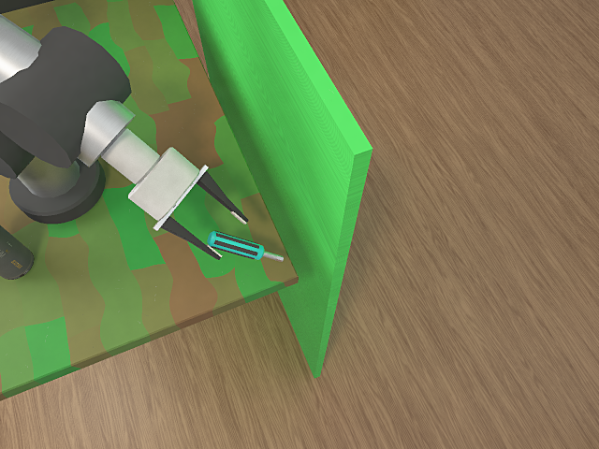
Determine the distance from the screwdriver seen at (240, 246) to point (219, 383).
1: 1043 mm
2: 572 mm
1
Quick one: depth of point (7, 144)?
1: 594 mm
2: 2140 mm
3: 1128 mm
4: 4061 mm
1
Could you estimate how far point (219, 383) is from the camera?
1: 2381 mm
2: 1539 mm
2
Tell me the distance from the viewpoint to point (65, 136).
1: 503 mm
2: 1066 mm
1
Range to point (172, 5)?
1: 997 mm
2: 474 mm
1
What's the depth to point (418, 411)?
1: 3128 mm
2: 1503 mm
2
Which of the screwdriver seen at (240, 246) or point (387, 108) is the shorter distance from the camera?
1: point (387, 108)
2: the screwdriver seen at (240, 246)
2
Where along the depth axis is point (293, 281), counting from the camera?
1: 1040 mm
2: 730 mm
2
